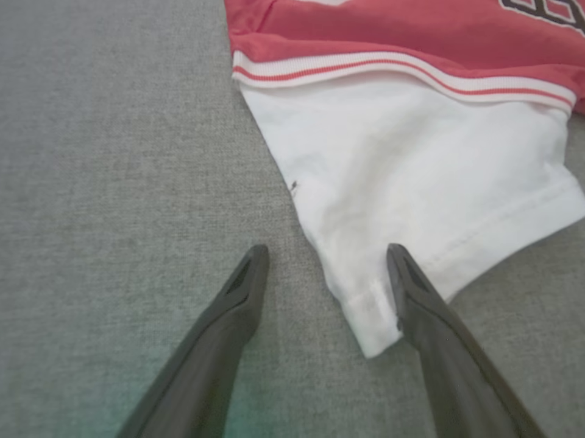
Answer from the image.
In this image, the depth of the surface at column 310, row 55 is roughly 13.6 centimeters.
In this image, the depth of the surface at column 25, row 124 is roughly 12.7 centimeters.
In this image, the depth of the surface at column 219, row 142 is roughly 12.3 centimeters.
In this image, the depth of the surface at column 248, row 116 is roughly 13.0 centimeters.
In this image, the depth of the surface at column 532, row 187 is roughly 10.1 centimeters.
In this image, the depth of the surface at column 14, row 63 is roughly 15.0 centimeters.
